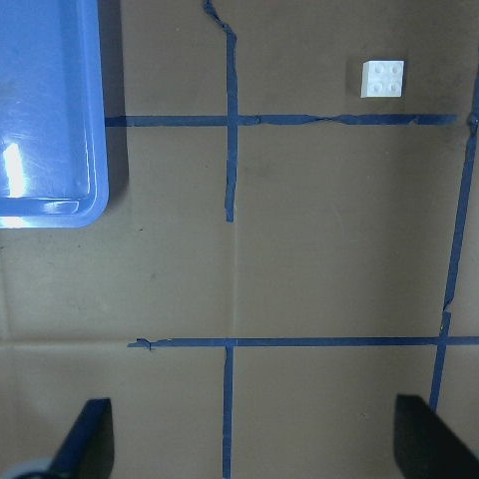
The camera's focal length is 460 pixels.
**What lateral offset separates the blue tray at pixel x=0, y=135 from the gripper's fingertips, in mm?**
left 225 millimetres

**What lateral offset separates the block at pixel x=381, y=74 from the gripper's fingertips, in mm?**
right 138 millimetres

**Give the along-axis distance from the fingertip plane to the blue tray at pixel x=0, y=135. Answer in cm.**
about 30.7 centimetres

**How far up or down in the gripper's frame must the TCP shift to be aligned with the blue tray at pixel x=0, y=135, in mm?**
up 133 millimetres

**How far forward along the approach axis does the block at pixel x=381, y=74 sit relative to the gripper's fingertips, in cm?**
about 28.0 centimetres

